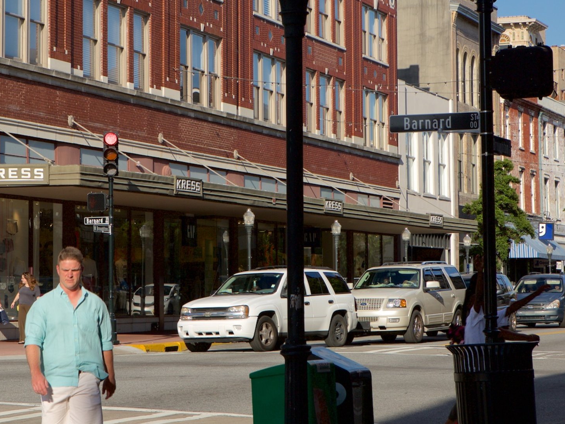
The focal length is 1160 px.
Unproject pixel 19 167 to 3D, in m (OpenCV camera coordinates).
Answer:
(-5.86, -0.99, 25.52)

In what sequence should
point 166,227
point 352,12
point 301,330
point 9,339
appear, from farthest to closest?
point 352,12, point 166,227, point 9,339, point 301,330

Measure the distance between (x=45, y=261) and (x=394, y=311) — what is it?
367 inches

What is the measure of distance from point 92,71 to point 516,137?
37998 millimetres

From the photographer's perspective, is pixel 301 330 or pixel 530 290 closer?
pixel 301 330

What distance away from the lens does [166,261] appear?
34.6 m

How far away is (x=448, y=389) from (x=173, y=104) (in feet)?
67.2

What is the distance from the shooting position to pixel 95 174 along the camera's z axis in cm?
2609

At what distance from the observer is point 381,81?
1955 inches

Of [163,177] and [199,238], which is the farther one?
[199,238]

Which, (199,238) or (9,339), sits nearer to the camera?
(9,339)

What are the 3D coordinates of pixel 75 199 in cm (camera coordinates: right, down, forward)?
(-548, -33, 3032)

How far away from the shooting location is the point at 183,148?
35.4 meters

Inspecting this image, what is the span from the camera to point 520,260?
6530 centimetres

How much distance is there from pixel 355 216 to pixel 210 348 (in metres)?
13.9

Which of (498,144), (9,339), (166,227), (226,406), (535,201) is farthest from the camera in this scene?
(535,201)

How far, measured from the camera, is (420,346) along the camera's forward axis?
2554cm

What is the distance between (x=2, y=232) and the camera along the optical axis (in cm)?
2813

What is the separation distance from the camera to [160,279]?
1338 inches

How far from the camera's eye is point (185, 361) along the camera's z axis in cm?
2126

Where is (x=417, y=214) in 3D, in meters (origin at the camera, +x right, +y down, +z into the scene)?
(4.92, 0.08, 42.87)

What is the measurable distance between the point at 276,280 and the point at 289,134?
16567 mm

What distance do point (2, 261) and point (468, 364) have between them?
69.1 feet
